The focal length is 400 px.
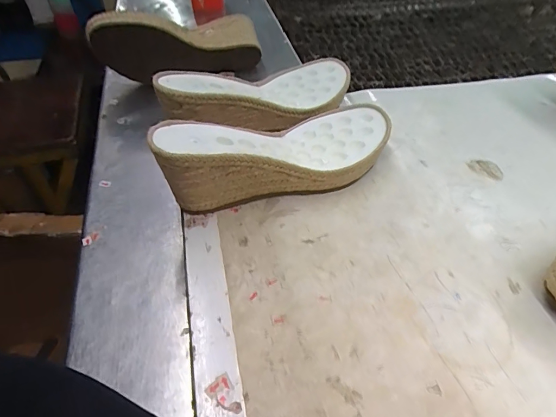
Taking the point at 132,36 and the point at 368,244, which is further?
the point at 132,36

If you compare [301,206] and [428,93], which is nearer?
[301,206]

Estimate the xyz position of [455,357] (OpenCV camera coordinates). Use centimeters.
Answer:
(11.1, 9.3, 24.9)

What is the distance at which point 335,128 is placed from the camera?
1.256 feet

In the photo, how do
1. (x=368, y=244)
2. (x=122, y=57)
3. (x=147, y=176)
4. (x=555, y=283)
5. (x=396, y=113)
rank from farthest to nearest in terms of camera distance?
(x=122, y=57)
(x=396, y=113)
(x=147, y=176)
(x=368, y=244)
(x=555, y=283)

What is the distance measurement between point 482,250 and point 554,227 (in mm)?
77

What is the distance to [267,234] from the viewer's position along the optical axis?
31.3cm

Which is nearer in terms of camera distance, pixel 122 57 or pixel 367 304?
pixel 367 304

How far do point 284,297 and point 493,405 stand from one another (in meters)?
0.139

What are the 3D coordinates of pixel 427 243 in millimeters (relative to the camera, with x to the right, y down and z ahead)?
(118, 28, 313)

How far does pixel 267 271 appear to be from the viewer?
0.289 m

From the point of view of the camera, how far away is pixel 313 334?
0.846 feet

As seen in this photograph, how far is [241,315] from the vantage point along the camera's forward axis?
266 millimetres

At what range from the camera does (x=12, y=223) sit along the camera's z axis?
0.782 m

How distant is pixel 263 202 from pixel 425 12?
2.030 ft

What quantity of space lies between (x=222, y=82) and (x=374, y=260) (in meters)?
0.217

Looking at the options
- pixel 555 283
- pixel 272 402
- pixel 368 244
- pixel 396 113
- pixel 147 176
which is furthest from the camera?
pixel 396 113

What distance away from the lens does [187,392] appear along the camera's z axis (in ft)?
0.826

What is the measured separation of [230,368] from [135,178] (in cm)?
22.6

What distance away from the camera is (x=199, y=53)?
0.500m

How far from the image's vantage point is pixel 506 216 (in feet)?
1.104

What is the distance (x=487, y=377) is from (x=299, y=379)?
0.114 metres

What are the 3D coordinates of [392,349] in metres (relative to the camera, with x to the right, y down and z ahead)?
(0.072, 0.089, 0.252)
